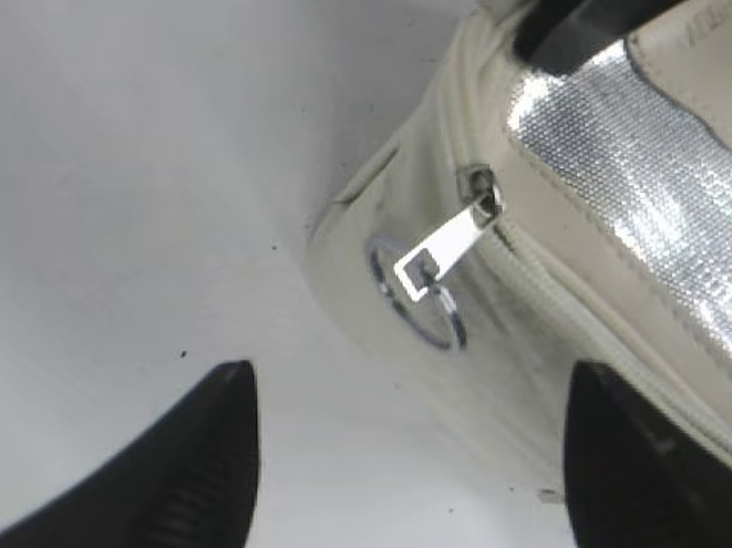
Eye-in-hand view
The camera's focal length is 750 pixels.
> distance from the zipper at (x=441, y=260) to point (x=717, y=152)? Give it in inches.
2.8 in
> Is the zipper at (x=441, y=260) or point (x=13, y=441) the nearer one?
the zipper at (x=441, y=260)
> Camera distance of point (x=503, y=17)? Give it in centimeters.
15.0 cm
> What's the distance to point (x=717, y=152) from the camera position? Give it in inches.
6.6 in
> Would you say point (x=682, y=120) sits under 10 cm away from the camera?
no
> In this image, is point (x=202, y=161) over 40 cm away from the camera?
no
